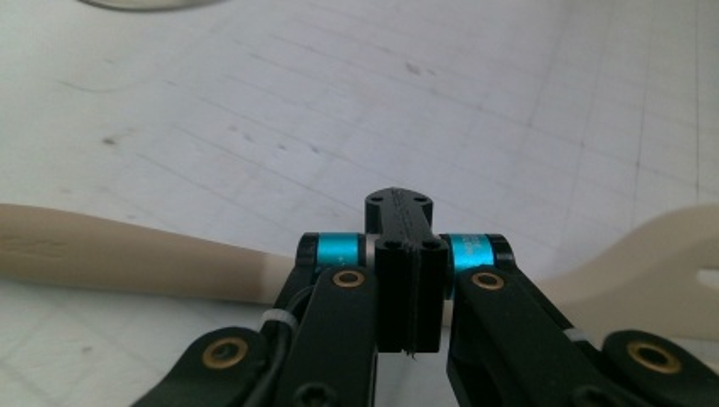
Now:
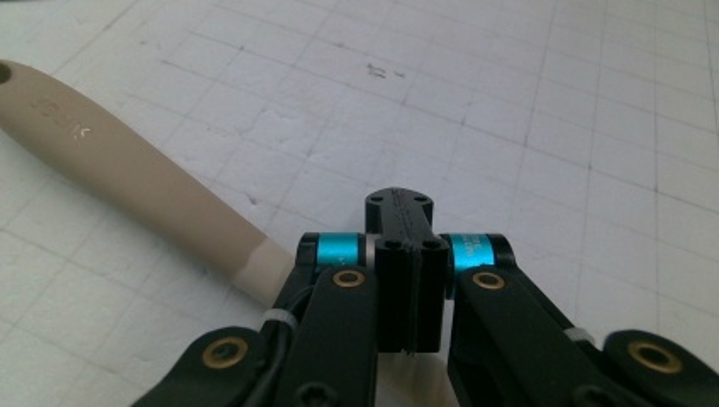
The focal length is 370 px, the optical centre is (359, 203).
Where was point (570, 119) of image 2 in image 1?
[570, 109]
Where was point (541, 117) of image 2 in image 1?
[545, 107]
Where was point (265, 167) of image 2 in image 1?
[324, 128]
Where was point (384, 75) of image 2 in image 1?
[418, 72]
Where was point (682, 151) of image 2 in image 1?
[666, 138]
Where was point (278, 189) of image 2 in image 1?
[333, 143]
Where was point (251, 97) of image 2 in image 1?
[316, 81]
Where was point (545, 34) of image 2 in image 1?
[554, 48]
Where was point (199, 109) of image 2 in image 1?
[276, 87]
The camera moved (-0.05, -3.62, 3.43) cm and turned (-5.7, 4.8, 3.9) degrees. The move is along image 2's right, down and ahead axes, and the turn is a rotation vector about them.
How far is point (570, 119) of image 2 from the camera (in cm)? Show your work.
Same point in image 1: (570, 109)
Lens distortion: small
With the camera's turn undone = (570, 109) rotated by (5.7, -4.8, -3.9) degrees = (529, 60)
Parallax in y = 60 - 119 = -59 px
Pixels from centre = 60 - 203 = -143 px
Depth = (focal length * move down - pixels from centre * move ahead) / parallax = (370 * (-3.62) - (-143) * 3.43) / (-59) = (-1339.4 - (-490.49)) / (-59) = -848.91 / (-59) = 14.4 cm
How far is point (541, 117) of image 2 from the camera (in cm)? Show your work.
Same point in image 1: (545, 107)
Lens distortion: small
With the camera's turn undone = (545, 107) rotated by (5.7, -4.8, -3.9) degrees = (505, 59)
Parallax in y = 59 - 117 = -58 px
Pixels from centre = 59 - 203 = -144 px
Depth = (focal length * move down - pixels from centre * move ahead) / parallax = (370 * (-3.62) - (-144) * 3.43) / (-58) = (-1339.4 - (-493.92)) / (-58) = -845.48 / (-58) = 14.6 cm
